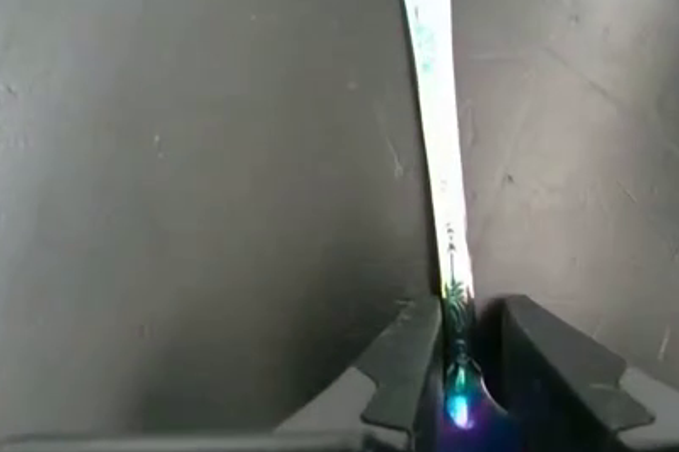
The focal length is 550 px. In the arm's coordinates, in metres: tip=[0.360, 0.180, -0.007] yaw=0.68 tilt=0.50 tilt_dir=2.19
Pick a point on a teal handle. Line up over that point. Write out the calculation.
Teal handle: pixel (430, 121)
Spot straight below the gripper: (464, 331)
Offset right in the image ~ -0.007 m
Offset up in the image ~ 0.040 m
Image right, in the arm's axes = (cos(yaw), sin(yaw)) = (cos(0.68), sin(0.68)) = (0.778, 0.629)
Image up, in the arm's axes = (-sin(yaw), cos(yaw)) = (-0.629, 0.778)
Move = offset right * image right + offset up * image up = -0.007 * (0.778, 0.629) + 0.040 * (-0.629, 0.778) = (-0.031, 0.027) m
Goal = tip + move = (0.360, 0.180) + (-0.031, 0.027) = (0.329, 0.207) m
Length of the move = sqrt((-0.031)**2 + 0.027**2) = 0.041 m
Lined up before moving (within 0.02 m)? 0.041 >= 0.02, so no
